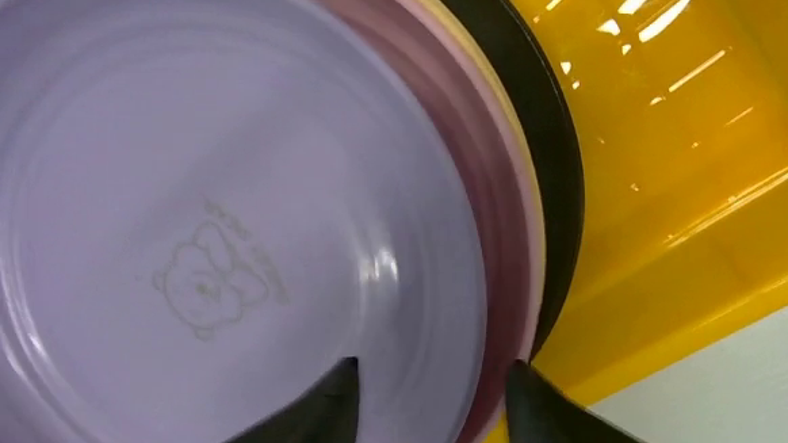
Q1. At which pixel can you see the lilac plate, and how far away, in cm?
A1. 230,217, 15.5 cm

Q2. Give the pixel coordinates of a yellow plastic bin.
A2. 704,136

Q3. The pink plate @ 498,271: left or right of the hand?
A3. right

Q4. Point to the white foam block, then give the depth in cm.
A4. No white foam block in view, so I can't say.

